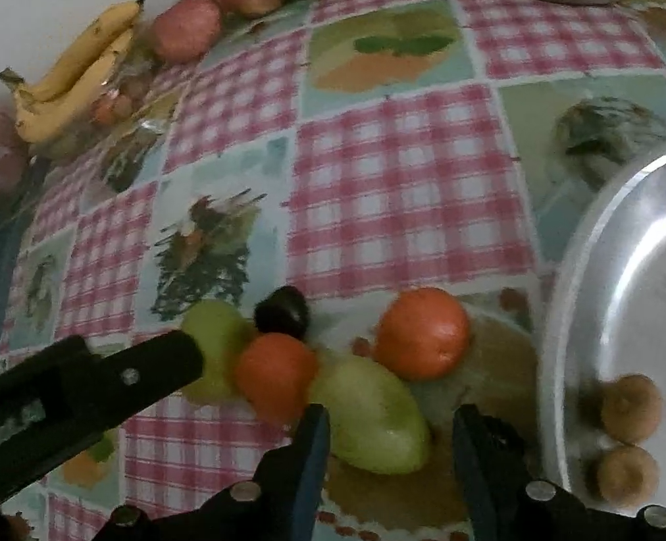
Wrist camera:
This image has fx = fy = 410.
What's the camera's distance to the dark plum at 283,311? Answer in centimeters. 18.0
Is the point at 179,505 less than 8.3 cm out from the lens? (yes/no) no
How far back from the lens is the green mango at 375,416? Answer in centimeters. 13.2
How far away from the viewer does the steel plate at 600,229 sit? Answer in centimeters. 12.5
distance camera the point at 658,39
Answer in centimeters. 17.4
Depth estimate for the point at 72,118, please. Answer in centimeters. 35.6
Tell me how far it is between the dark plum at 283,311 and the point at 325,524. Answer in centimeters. 9.8
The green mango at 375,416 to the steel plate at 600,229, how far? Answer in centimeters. 10.8
